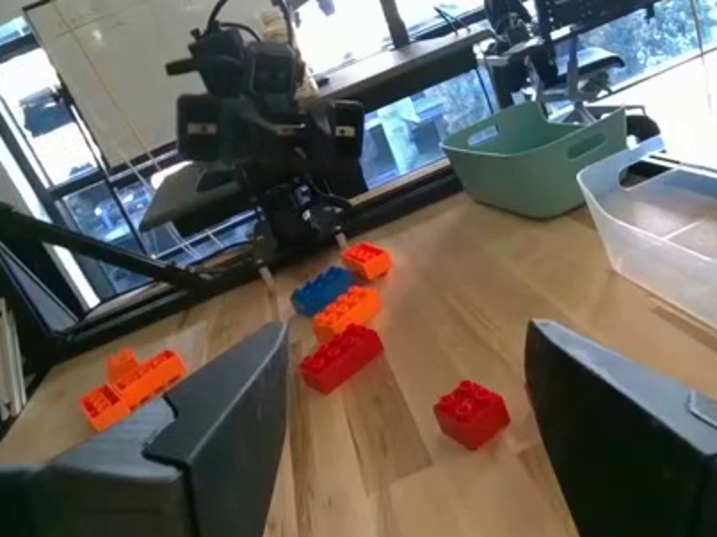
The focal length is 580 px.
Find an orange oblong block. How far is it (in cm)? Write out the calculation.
Pixel: (354, 306)
Opposite edges: (317, 336), (376, 292)
Size in pixels = sqrt((376 - 317)^2 + (336 - 292)^2) = 74 px
Physical size: about 6.8 cm
Distance from the camera = focal length * physical size / size in pixels = 580 * 6.8 / 74 = 53.3 cm
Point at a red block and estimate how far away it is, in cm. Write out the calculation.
Pixel: (474, 418)
Opposite edges: (447, 433), (497, 393)
Size in pixels = sqrt((497 - 447)^2 + (433 - 393)^2) = 64 px
Physical size: about 3.9 cm
Distance from the camera = focal length * physical size / size in pixels = 580 * 3.9 / 64 = 35.3 cm
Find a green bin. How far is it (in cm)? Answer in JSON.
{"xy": [545, 160], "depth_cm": 54.6}
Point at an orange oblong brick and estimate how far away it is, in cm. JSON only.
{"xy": [367, 258], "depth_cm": 61.6}
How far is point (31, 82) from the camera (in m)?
3.069
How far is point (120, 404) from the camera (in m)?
0.528
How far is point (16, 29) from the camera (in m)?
2.976
